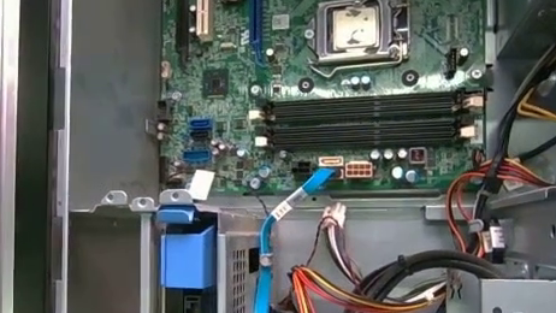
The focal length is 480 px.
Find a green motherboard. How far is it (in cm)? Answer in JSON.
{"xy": [325, 42], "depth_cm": 35.7}
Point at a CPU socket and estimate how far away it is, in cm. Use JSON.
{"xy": [360, 30], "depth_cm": 34.9}
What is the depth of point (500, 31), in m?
0.330
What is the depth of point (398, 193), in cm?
35.1
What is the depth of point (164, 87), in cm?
39.5
